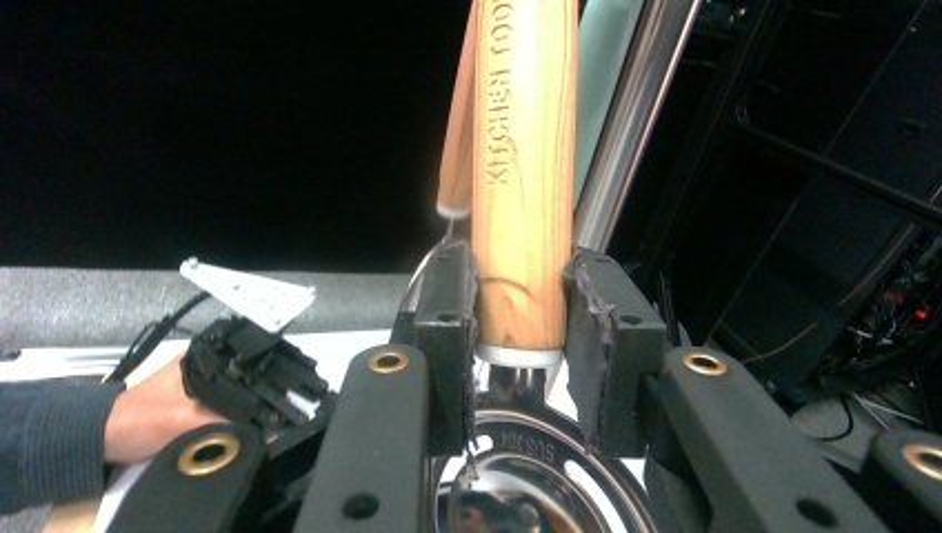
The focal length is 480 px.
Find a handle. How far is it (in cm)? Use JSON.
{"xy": [523, 167], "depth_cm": 9.7}
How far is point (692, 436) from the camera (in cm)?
6.0
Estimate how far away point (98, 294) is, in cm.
134.2
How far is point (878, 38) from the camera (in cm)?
97.1
